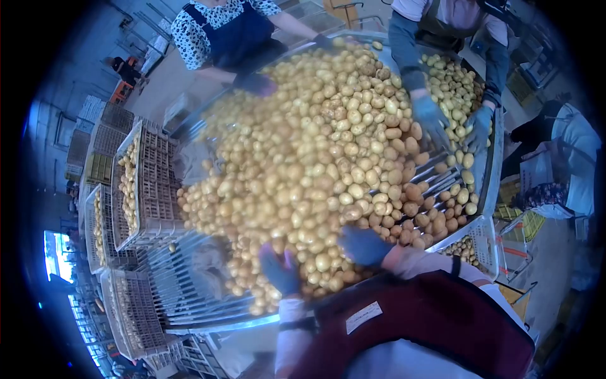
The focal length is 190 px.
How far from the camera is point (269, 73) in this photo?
2.208ft

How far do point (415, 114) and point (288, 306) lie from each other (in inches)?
26.29

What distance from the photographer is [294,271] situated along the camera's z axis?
1.697 ft

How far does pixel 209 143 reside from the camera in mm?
674

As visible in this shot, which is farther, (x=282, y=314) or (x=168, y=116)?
(x=168, y=116)

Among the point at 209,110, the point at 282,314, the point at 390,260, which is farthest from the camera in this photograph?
the point at 209,110

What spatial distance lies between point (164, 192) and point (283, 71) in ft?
2.276

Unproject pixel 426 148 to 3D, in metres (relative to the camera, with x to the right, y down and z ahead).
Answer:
(0.369, -0.149, 0.546)

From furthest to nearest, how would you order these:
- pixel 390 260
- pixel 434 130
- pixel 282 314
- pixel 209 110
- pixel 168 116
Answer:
pixel 168 116 → pixel 209 110 → pixel 434 130 → pixel 282 314 → pixel 390 260

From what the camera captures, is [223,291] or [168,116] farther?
[168,116]

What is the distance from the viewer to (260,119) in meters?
0.652

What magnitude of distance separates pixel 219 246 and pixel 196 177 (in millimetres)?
286

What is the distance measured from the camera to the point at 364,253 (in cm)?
44.8

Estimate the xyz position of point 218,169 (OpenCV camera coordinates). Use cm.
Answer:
(-33.6, -8.9, 62.5)

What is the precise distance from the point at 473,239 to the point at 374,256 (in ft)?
2.608

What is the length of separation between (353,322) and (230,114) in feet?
2.697

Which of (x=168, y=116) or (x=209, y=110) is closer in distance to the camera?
(x=209, y=110)

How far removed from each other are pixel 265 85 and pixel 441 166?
701 mm

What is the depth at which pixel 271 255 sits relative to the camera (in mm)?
515

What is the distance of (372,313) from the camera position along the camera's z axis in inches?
9.79

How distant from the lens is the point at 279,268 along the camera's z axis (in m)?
0.505

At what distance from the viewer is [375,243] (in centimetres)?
43.6

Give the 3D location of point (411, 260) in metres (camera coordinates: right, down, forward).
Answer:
(0.204, 0.138, 0.351)
